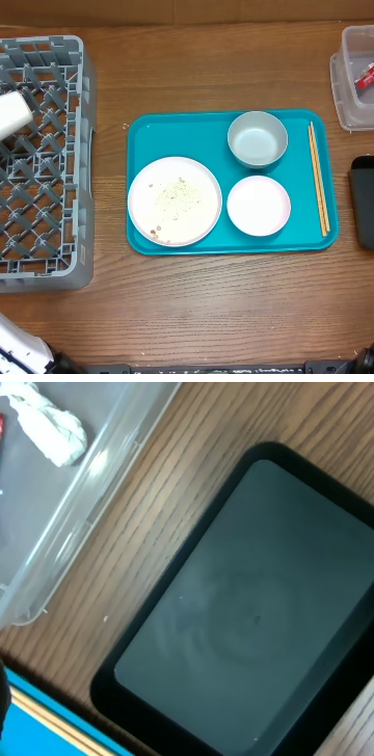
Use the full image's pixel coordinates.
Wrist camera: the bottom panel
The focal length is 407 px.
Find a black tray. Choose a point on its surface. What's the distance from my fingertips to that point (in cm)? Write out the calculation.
Where the fingertips would meet: pixel (198, 678), depth ≈ 9.5 cm
Black tray: pixel (265, 606), depth ≈ 36.4 cm
Ahead = object depth - fingertip depth = 36.4 - 9.5 = 26.9 cm
Right of the fingertips ≈ 6.0 cm
Down from the fingertips ≈ 3.5 cm
Total distance = √(ahead² + right² + down²) = √(26.9² + 6.0² + 3.5²) = 27.8 cm
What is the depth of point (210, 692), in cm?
37.3
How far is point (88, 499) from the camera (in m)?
0.358
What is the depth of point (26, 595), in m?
0.361
